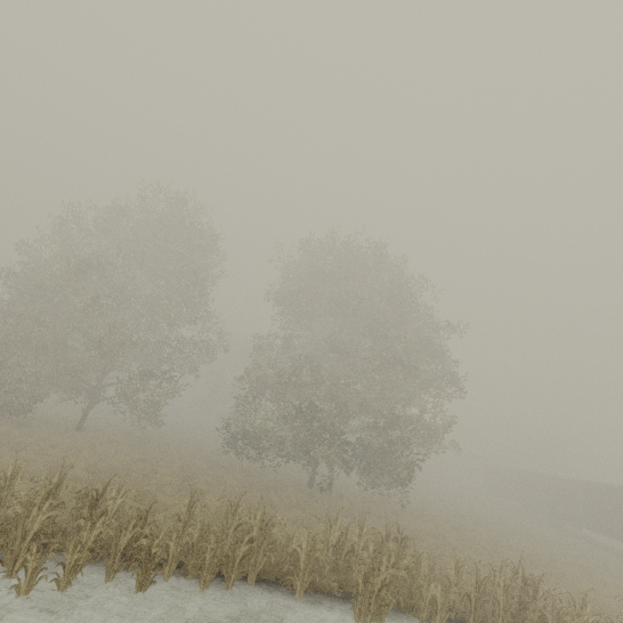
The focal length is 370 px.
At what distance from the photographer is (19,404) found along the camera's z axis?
2076 cm

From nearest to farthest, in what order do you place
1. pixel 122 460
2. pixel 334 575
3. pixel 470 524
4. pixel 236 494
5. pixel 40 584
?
pixel 40 584 → pixel 334 575 → pixel 236 494 → pixel 122 460 → pixel 470 524

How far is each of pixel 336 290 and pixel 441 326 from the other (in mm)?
7324

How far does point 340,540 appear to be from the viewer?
10927mm

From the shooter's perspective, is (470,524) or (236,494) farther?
(470,524)

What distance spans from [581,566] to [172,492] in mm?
22151

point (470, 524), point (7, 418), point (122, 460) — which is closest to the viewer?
point (122, 460)

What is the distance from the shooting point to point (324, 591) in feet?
33.0

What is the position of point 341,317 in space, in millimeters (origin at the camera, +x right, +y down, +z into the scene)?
(2090, 519, 25939)

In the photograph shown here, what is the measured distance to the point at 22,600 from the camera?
652 centimetres

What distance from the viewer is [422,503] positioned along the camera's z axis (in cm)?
2984

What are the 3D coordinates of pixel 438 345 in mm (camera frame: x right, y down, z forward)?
(8205, 2256, 23989)

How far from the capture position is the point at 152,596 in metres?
7.87

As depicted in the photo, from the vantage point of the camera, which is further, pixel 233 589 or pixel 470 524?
pixel 470 524

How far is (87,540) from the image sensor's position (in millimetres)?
7877

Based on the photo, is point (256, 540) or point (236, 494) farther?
point (236, 494)

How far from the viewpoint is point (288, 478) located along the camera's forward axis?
26.1 m

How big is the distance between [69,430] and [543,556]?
1219 inches

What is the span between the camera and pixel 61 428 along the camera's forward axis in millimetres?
23396
